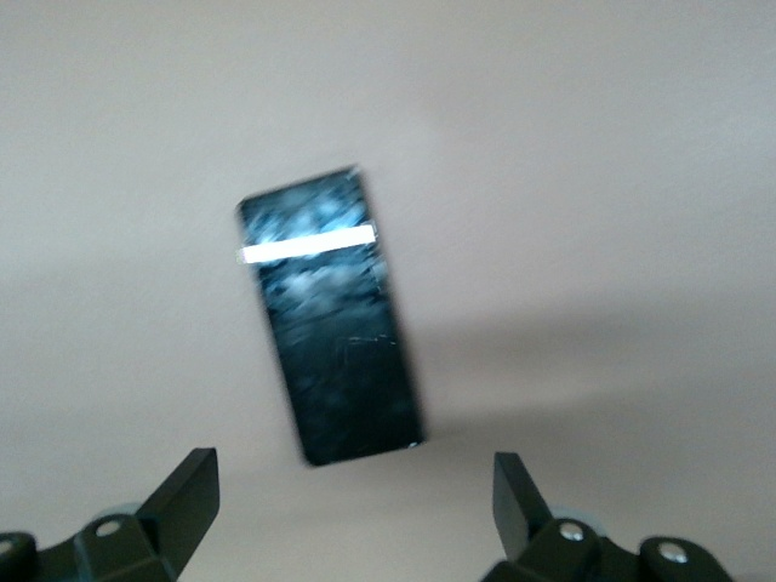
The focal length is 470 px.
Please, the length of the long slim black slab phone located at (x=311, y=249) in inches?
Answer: Around 6.3 in.
